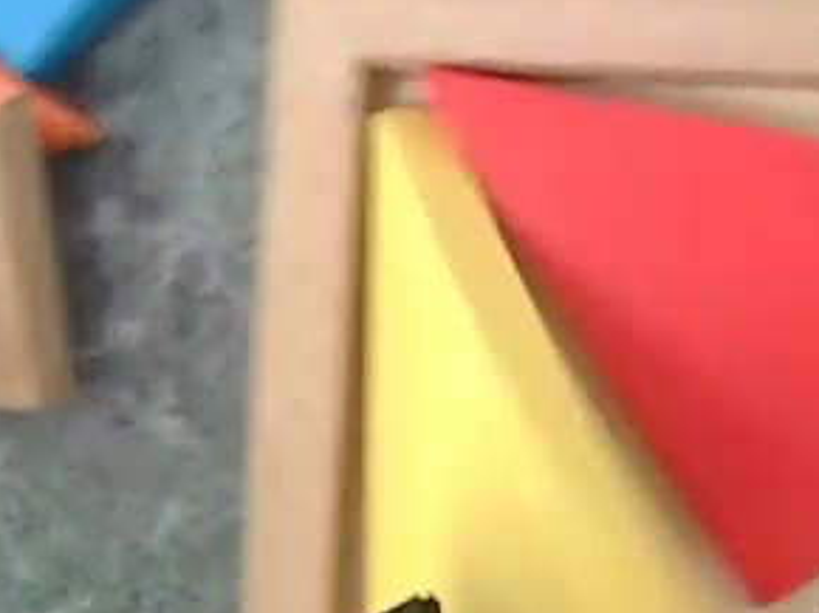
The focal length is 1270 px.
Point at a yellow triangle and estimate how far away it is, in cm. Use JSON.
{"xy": [478, 512], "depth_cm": 12.6}
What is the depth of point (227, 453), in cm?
15.2
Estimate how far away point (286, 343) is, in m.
0.144
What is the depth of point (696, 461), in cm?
13.7
